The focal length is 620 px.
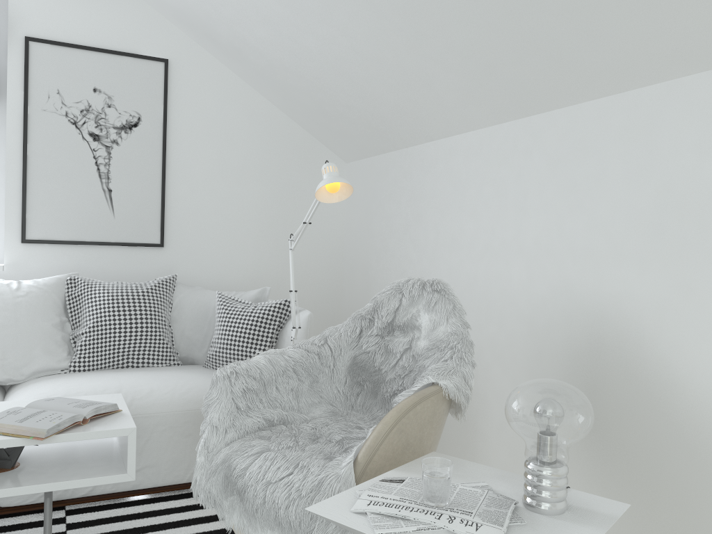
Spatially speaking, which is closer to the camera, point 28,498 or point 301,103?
point 28,498

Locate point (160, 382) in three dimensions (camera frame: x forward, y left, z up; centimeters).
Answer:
(268, 85, -50)

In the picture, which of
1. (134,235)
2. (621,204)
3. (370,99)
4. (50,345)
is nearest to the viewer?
(621,204)

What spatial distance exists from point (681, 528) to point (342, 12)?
2.21 metres

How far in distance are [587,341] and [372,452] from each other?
1.03m

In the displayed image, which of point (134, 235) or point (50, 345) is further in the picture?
point (134, 235)

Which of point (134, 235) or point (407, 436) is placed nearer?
point (407, 436)

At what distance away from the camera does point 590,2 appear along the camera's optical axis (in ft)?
5.96

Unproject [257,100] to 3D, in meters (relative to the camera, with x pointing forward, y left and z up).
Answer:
(3.76, 0.60, 1.02)

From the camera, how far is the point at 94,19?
335 cm

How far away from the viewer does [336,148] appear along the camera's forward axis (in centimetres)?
390

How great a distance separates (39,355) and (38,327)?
0.44 ft

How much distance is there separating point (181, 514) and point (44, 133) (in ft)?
6.90

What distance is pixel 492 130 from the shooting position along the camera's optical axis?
2.70 metres

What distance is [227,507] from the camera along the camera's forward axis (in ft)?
5.85

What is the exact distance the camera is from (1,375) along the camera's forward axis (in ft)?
8.75

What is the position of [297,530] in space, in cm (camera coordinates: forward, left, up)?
(160, 15, -68)

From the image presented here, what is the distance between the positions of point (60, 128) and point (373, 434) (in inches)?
103

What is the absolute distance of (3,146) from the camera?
3300 mm

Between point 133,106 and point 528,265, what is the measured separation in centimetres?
234

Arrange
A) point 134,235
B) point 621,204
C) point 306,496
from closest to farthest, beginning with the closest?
point 306,496 < point 621,204 < point 134,235

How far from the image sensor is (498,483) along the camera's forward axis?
4.82 ft

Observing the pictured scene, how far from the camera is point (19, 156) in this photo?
3217 millimetres
